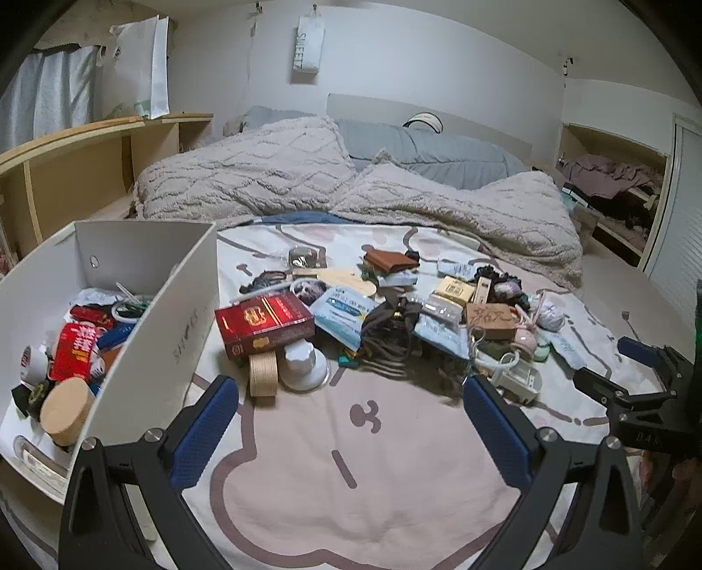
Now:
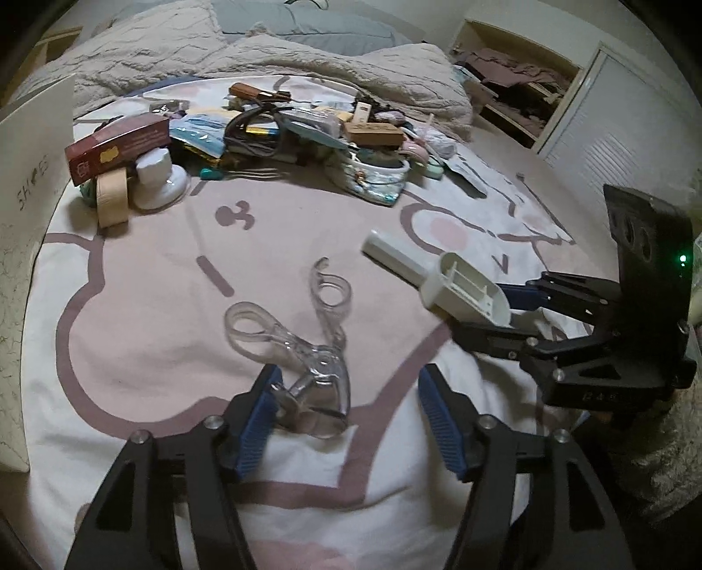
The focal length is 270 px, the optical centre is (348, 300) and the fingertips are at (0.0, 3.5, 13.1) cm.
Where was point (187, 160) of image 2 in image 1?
[326, 340]
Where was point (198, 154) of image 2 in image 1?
[337, 340]
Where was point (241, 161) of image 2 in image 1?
[374, 352]
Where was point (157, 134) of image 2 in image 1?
[303, 329]
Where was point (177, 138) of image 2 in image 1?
[319, 327]
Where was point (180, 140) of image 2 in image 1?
[322, 329]
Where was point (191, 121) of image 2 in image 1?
[331, 301]
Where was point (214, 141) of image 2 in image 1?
[352, 334]
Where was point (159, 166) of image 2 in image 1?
[305, 362]
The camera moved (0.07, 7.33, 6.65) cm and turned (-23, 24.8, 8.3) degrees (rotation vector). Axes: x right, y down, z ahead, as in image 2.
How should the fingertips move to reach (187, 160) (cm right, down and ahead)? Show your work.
In image 1: (326, 340)
Lens distortion: too large to triangulate
Estimated depth ≈ 19.4 cm
Right of the camera ≈ -15.0 cm
Down from the camera ≈ -13.1 cm
Offset = (right, down, depth) − fingertips = (-15.0, -13.1, 19.4) − (0.0, 3.5, 13.1) = (-15.0, -16.6, 6.3) cm
Is that point where the fingertips would close? no
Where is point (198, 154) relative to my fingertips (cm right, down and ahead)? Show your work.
In image 1: (337, 340)
Lens distortion: too large to triangulate
Estimated depth ≈ 19.2 cm
Right of the camera ≈ -13.7 cm
Down from the camera ≈ -13.3 cm
Offset = (right, down, depth) − fingertips = (-13.7, -13.3, 19.2) − (0.0, 3.5, 13.1) = (-13.7, -16.8, 6.1) cm
Is that point where the fingertips would close? no
